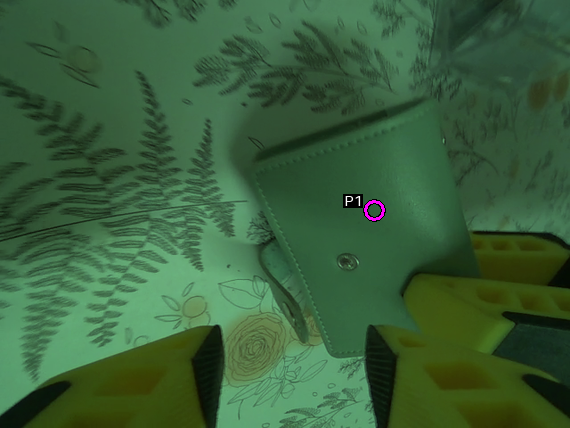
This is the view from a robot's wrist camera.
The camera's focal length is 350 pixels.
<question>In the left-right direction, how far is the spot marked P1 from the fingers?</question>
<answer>Seen from the wrist camera, the spot marked P1 is offset from the fingertips by 3.1cm right.</answer>
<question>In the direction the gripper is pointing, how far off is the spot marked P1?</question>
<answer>The axial distance from the jaws to the spot marked P1 is 4.9cm.</answer>
